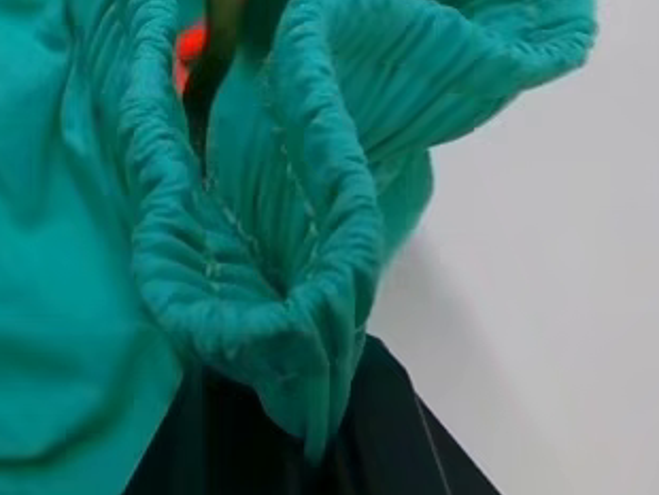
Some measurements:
<question>Straight-line distance, point <572, 26> to point <317, 432>? In millimeters, please. Tell me briefly.</question>
<answer>Close to 46 mm.</answer>
<question>Work out how far point <49, 285> is from the camera's viewpoint. In millimeters, please. Answer in a sentence.</question>
<answer>That's 111 mm.</answer>
<question>please estimate depth for point <402, 105>
In millimeters, please. Answer in a sentence.</question>
<answer>I'd say 80 mm.</answer>
<question>Give the depth of point <468, 483> relative to the camera. In millimeters, please. Tell me briefly.</question>
<answer>Depth: 69 mm.</answer>
<question>Next, the distance between point <88, 179> and point <49, 285>. In millimeters, please. Tell me briefly.</question>
<answer>About 16 mm.</answer>
